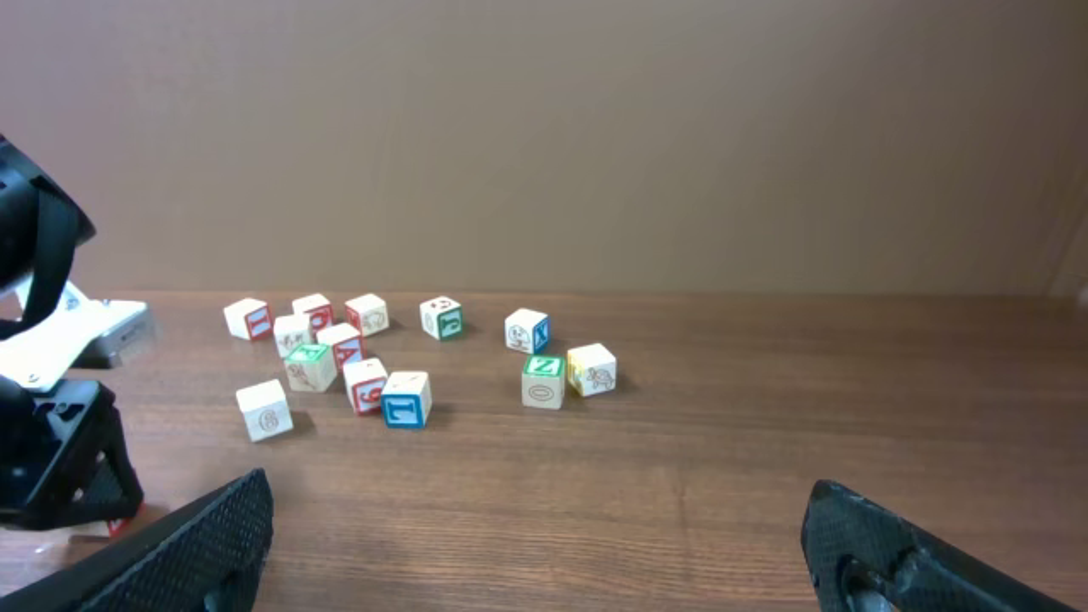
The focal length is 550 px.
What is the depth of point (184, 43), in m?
0.55
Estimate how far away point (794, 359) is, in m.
0.50
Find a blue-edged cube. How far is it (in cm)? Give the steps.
Location: (405, 393)
Opposite edges: (406, 373), (406, 427)
Size in the image = 427 - 373 = 54 px
True size ≈ 4.1 cm
Distance = focal length · true size / size in the image = 550 · 4.1 / 54 = 41.8 cm
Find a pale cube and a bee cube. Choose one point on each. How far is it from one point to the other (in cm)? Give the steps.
Pale cube: at (262, 400), depth ≈ 40.1 cm
Bee cube: at (311, 366), depth ≈ 45.4 cm
Difference in the image plane ≈ 2.4 cm
Depth difference = 45.4 - 40.1 = 5.3 cm
Straight-line distance = √(difference in the image plane² + depth difference²) = √(2.4² + 5.3²) = 5.8 cm
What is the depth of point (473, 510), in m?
0.34
